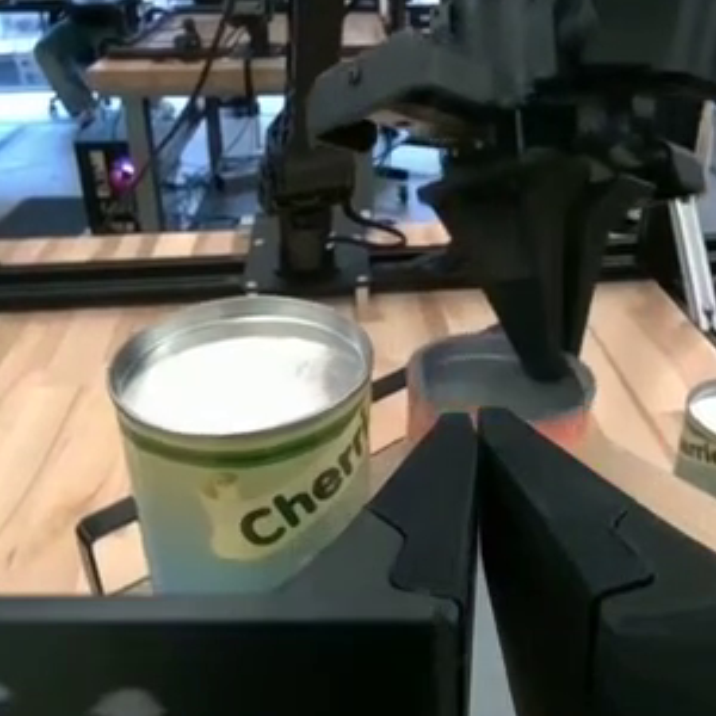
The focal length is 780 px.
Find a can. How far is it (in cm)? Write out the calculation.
Location: (239, 380)
Endpoints: (125, 445), (366, 445)
Size in pixels = 366 - 125 = 241 px
True size ≈ 5.8 cm
Distance = focal length * true size / size in pixels = 780 * 5.8 / 241 = 18.8 cm
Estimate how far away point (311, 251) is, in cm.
77.5
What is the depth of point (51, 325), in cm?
73.1
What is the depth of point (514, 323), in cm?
27.3
